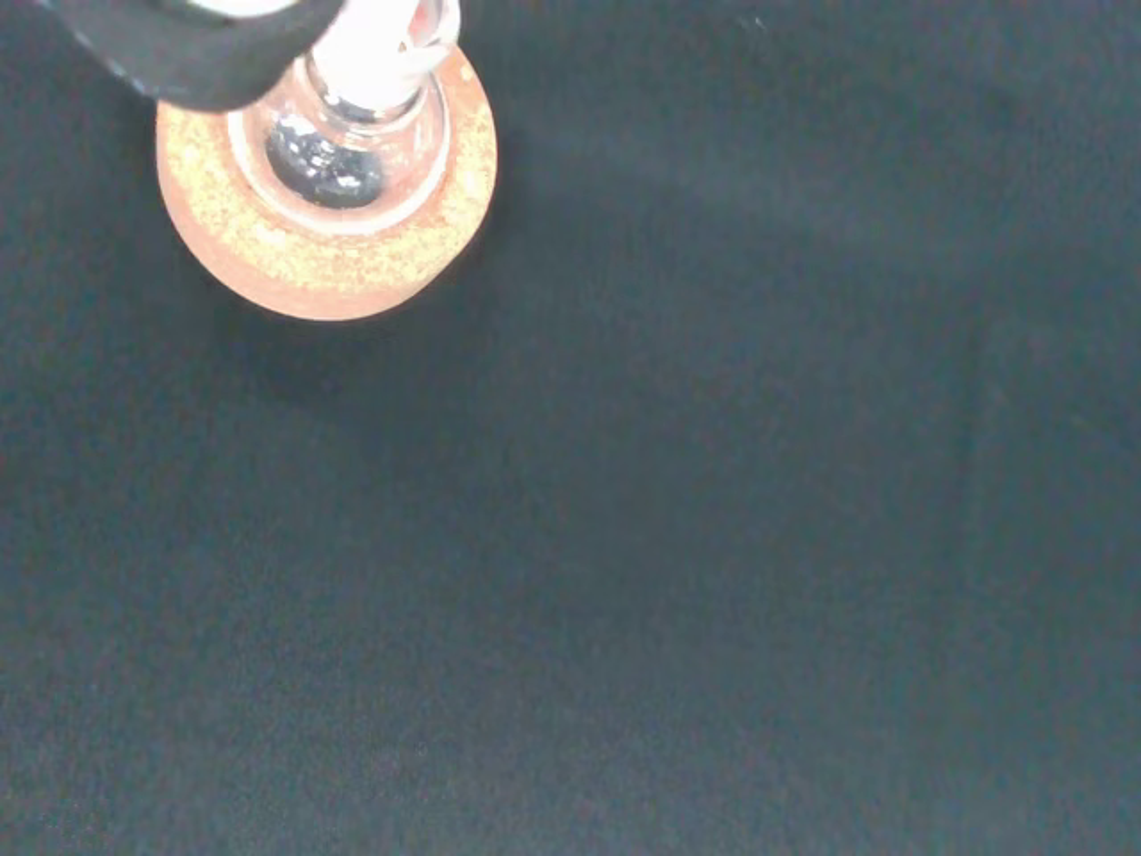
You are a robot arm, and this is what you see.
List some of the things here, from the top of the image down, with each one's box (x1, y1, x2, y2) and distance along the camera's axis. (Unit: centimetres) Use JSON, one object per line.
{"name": "clear glass cup", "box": [228, 0, 460, 235], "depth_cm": 24.0}
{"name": "round cork coaster", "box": [157, 50, 497, 321], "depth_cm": 25.2}

